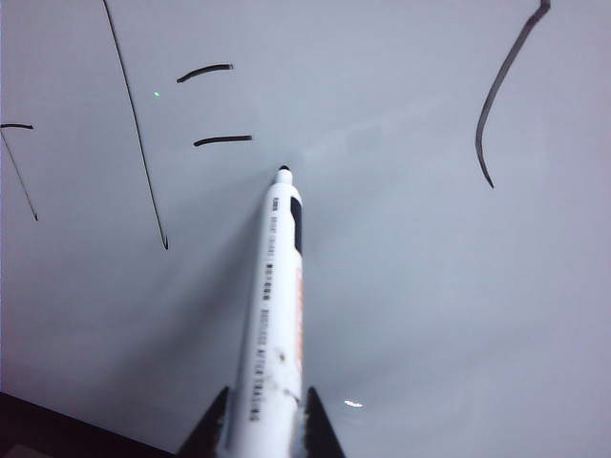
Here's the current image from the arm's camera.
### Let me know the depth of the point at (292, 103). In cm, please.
About 16.7 cm.

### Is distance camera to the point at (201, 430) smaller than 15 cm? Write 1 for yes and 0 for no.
1

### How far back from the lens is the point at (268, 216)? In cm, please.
I'd estimate 14.2 cm.

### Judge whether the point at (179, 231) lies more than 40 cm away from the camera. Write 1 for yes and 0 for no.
0

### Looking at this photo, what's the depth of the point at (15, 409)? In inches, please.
17.7 in or so.

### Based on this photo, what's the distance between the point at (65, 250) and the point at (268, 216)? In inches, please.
Roughly 7.4 in in a straight line.

